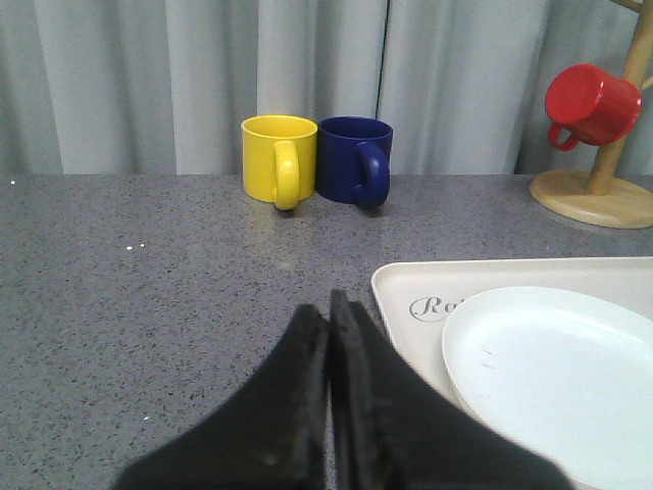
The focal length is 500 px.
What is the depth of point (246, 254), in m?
0.477
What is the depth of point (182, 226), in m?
0.522
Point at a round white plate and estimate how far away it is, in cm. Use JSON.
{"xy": [549, 366], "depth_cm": 35.8}
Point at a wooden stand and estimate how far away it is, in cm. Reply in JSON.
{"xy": [595, 198], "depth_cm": 60.6}
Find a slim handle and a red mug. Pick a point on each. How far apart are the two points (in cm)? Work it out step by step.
Slim handle: at (370, 193), depth ≈ 55.0 cm
Red mug: at (595, 104), depth ≈ 50.0 cm
Difference across the image ≈ 23.4 cm
Depth difference = 55.0 - 50.0 = 5.0 cm
Straight-line distance = sqrt(difference across the image^2 + depth difference^2) = sqrt(23.4^2 + 5.0^2) = 23.9 cm
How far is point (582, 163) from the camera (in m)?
0.707
